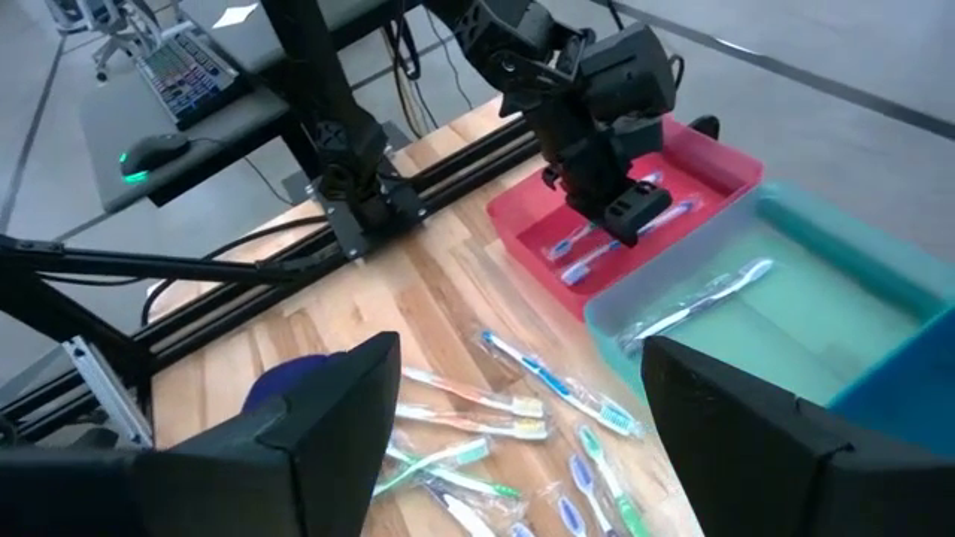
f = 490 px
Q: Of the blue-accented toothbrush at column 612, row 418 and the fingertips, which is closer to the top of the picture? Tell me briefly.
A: The fingertips are nearer the top of the picture than the blue-accented toothbrush at column 612, row 418.
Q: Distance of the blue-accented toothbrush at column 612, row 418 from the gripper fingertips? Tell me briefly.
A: 37.2 cm, roughly.
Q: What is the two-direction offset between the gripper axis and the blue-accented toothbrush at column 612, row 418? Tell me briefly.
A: Move 11.3 cm to the right and 22.7 cm down.
